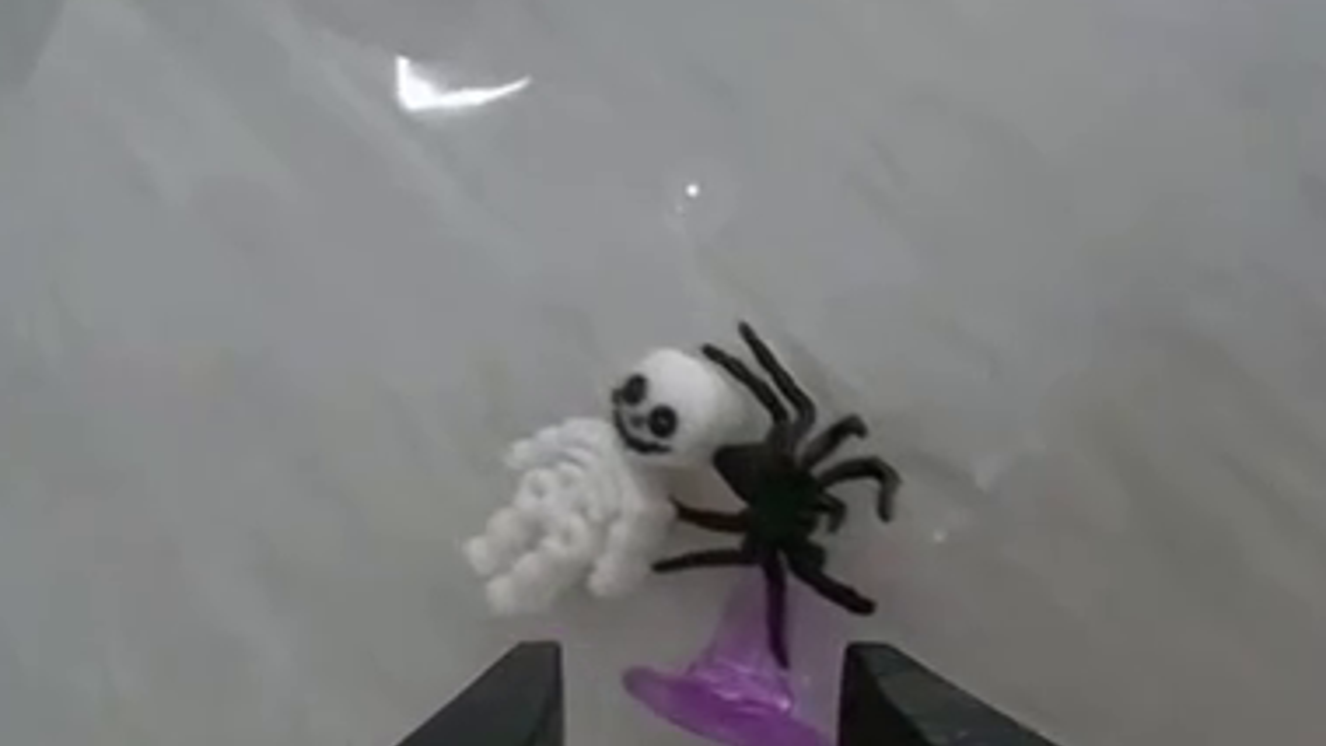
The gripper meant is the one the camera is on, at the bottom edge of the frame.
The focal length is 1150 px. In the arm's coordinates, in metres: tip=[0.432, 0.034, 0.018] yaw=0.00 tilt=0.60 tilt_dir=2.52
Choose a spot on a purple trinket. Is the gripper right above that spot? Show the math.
Purple trinket: at (739, 677)
Where the gripper would land: (778, 696)
Offset right in the picture ~ -0.005 m
Offset up in the picture ~ 0.001 m
Picture right, in the arm's axes = (cos(yaw), sin(yaw)) = (cos(0.00), sin(0.00)) = (1.000, 0.000)
Picture up, in the arm's axes = (-sin(yaw), cos(yaw)) = (0.000, 1.000)
Move = offset right * picture right + offset up * picture up = -0.005 * (1.000, 0.000) + 0.001 * (0.000, 1.000) = (-0.005, 0.001) m
New position = tip + move = (0.432, 0.034) + (-0.005, 0.001) = (0.427, 0.035) m
Distance to move = sqrt((-0.005)**2 + 0.001**2) = 0.005 m
Lined up (within 0.02 m)? 0.005 < 0.02, so yes
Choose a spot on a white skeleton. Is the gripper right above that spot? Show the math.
White skeleton: at (600, 492)
Where the gripper would land: (778, 696)
Offset right in the picture ~ -0.018 m
Offset up in the picture ~ 0.021 m
Picture right, in the arm's axes = (cos(yaw), sin(yaw)) = (cos(0.00), sin(0.00)) = (1.000, 0.000)
Picture up, in the arm's axes = (-sin(yaw), cos(yaw)) = (0.000, 1.000)
Move = offset right * picture right + offset up * picture up = -0.018 * (1.000, 0.000) + 0.021 * (0.000, 1.000) = (-0.018, 0.021) m
New position = tip + move = (0.432, 0.034) + (-0.018, 0.021) = (0.414, 0.055) m
Distance to move = sqrt((-0.018)**2 + 0.021**2) = 0.028 m
Lined up (within 0.02 m)? 0.028 >= 0.02, so no
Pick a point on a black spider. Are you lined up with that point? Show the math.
Black spider: at (774, 495)
Where the gripper would land: (778, 696)
Offset right in the picture ~ 0.000 m
Offset up in the picture ~ 0.021 m
Picture right, in the arm's axes = (cos(yaw), sin(yaw)) = (cos(0.00), sin(0.00)) = (1.000, 0.000)
Picture up, in the arm's axes = (-sin(yaw), cos(yaw)) = (0.000, 1.000)
Move = offset right * picture right + offset up * picture up = 0.000 * (1.000, 0.000) + 0.021 * (0.000, 1.000) = (0.000, 0.021) m
New position = tip + move = (0.432, 0.034) + (0.000, 0.021) = (0.432, 0.055) m
Distance to move = sqrt(0.000**2 + 0.021**2) = 0.021 m
Lined up (within 0.02 m)? 0.021 >= 0.02, so no
